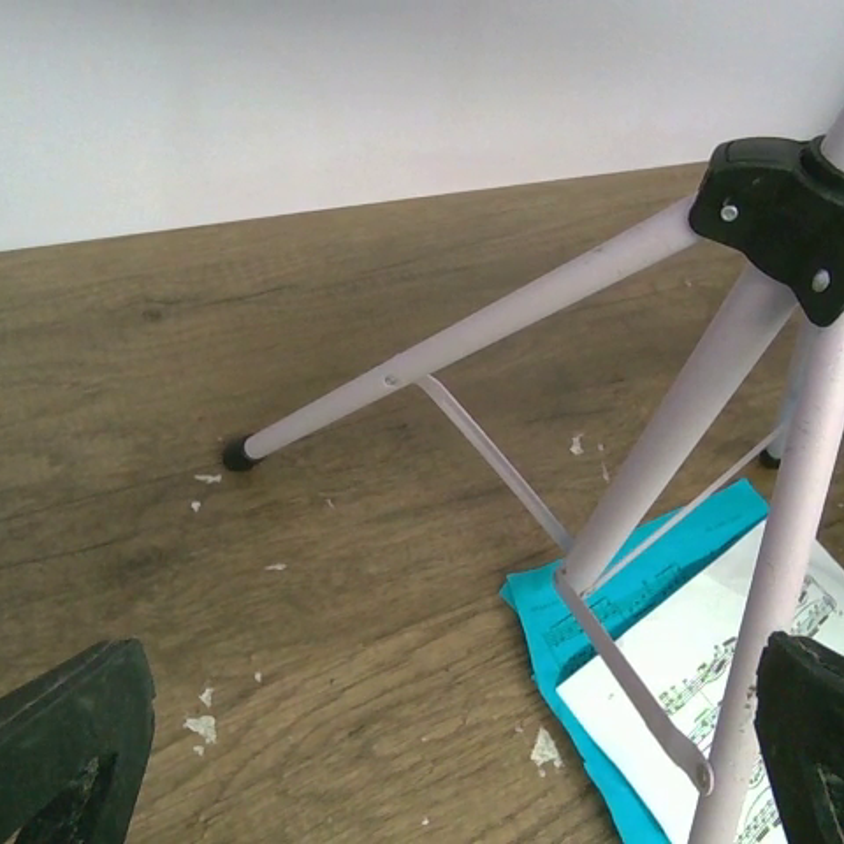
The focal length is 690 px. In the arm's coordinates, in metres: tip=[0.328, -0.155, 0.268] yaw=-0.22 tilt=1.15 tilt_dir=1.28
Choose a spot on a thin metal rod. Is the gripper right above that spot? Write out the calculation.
Thin metal rod: pixel (660, 236)
Where the gripper would land: below the picture
Gap right in the picture ≈ 0.062 m
Gap up in the picture ≈ 0.135 m
Picture right, in the arm's axes = (cos(yaw), sin(yaw)) = (cos(-0.22), sin(-0.22)) = (0.976, -0.218)
Picture up, in the arm's axes = (-sin(yaw), cos(yaw)) = (0.218, 0.976)
Move = gap right * picture right + gap up * picture up = 0.062 * (0.976, -0.218) + 0.135 * (0.218, 0.976) = (0.090, 0.118) m
New position = tip + move = (0.328, -0.155) + (0.090, 0.118) = (0.418, -0.037) m
Distance to move = sqrt(0.090^2 + 0.118^2) = 0.148 m
Lined up (within 0.02 m)? 0.148 >= 0.02, so no
